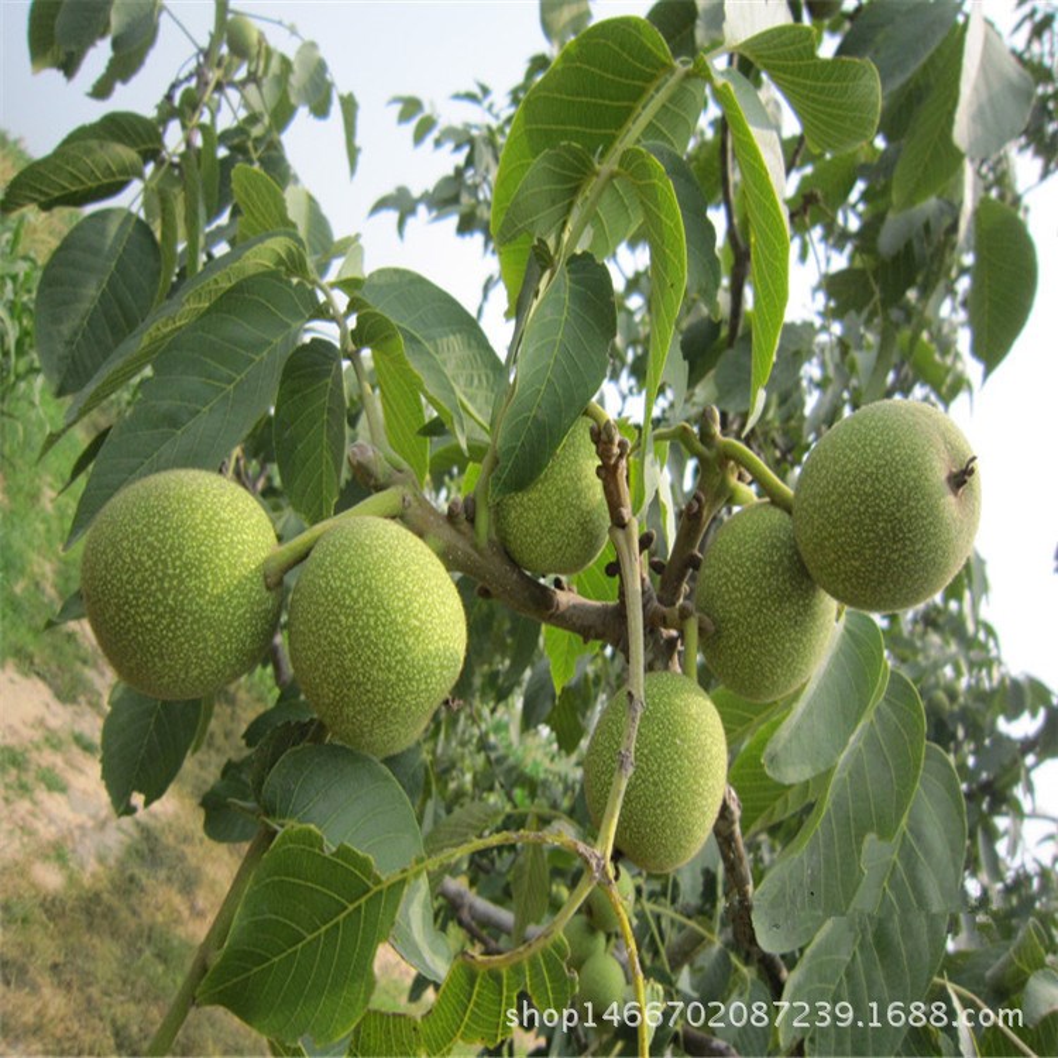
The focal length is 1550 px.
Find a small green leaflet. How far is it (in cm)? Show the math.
Location: (818, 86)
Edge pixels: (759, 33), (873, 134)
Span in pixels = √((873 - 759)² + (134 - 33)²) = 152 px
Actual span ≈ 3.7 cm
Depth = focal length · actual span / span in pixels = 1550 · 3.7 / 152 = 37.7 cm
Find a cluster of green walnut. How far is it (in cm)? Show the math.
Location: (562, 521)
Edge pixels: (96, 627), (957, 570)
Span in pixels = √((957 - 96)² + (627 - 570)²) = 863 px
Actual span ≈ 19.8 cm
Depth = focal length · actual span / span in pixels = 1550 · 19.8 / 863 = 35.6 cm
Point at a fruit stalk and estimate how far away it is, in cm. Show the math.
Location: (316, 531)
Edge pixels: (264, 570), (402, 488)
Span in pixels = √((402 - 264)² + (570 - 488)²) = 161 px
Actual span ≈ 3.7 cm
Depth = focal length · actual span / span in pixels = 1550 · 3.7 / 161 = 35.6 cm
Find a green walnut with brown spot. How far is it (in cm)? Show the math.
Location: (374, 634)
Edge pixels: (368, 518), (382, 755)
Span in pixels = √((382 - 368)² + (755 - 518)²) = 237 px
Actual span ≈ 5.1 cm
Depth = focal length · actual span / span in pixels = 1550 · 5.1 / 237 = 33.4 cm
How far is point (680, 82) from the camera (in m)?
0.369
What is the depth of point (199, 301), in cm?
37.3
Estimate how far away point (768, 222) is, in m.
0.339
